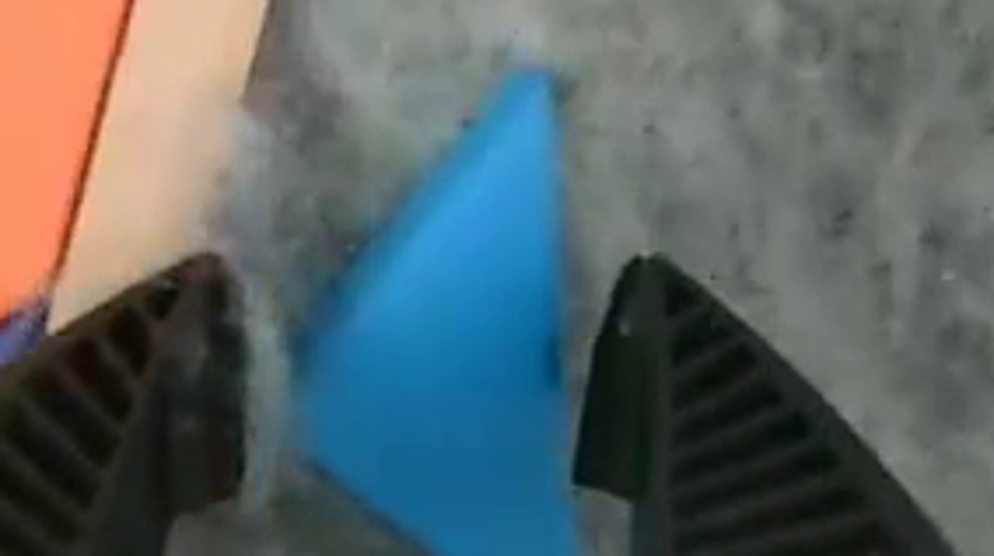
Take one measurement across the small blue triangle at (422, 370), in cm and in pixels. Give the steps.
True size ≈ 2.1 cm
Endpoints: (300, 377), (565, 364)
Apparent size = √((565 − 300)² + (377 − 364)²) = 265 px
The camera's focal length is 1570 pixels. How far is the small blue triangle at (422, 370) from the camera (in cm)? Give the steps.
Distance from the camera = focal length × true size / apparent size = 1570 × 2.1 / 265 = 12.4 cm
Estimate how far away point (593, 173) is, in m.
0.138
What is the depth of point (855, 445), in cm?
10.5
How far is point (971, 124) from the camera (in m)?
0.146
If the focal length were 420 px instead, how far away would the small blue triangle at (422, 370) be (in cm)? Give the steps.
Distance from the camera = focal length × true size / apparent size = 420 × 2.1 / 265 = 3.3 cm
